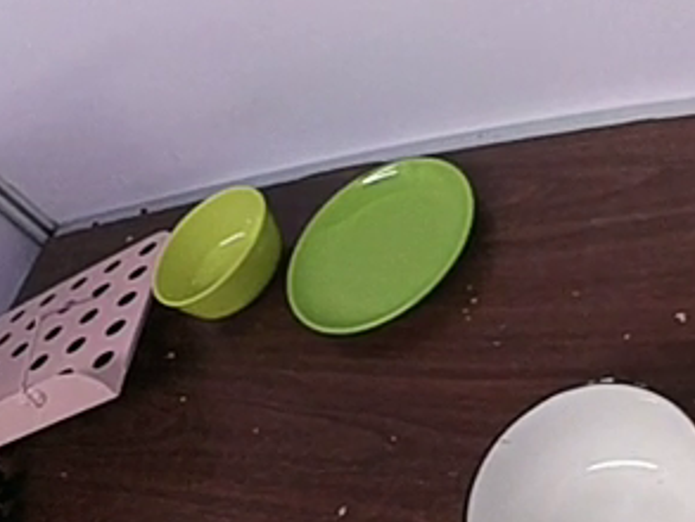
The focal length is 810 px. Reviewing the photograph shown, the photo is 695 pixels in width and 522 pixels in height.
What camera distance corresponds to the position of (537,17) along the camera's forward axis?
52.0 cm

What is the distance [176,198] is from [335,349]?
1.184ft

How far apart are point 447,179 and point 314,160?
0.196 meters

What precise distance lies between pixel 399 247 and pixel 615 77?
193mm

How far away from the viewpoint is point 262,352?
0.588 metres

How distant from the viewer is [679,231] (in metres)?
0.445

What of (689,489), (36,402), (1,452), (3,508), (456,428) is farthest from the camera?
(1,452)

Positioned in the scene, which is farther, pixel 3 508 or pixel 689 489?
pixel 3 508

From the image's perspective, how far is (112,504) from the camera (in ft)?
1.925

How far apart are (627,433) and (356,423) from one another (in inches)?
7.77

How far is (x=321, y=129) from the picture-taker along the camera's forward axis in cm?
69.2

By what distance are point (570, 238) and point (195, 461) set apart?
302 mm

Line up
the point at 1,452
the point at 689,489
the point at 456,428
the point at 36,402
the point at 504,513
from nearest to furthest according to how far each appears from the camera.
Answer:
the point at 689,489 → the point at 504,513 → the point at 456,428 → the point at 36,402 → the point at 1,452

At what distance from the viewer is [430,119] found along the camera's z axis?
636 millimetres

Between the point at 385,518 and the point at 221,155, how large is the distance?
17.26 inches

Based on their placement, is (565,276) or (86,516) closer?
(565,276)

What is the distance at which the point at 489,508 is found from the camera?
342 millimetres

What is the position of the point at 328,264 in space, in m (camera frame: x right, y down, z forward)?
(-0.014, 0.003, 0.592)

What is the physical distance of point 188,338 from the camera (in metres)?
0.656

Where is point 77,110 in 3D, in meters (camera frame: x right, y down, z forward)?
(-0.279, -0.157, 0.793)

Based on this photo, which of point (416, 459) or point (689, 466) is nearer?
point (689, 466)

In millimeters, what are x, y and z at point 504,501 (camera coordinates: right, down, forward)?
(69, 108, 346)

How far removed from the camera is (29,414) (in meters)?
0.568
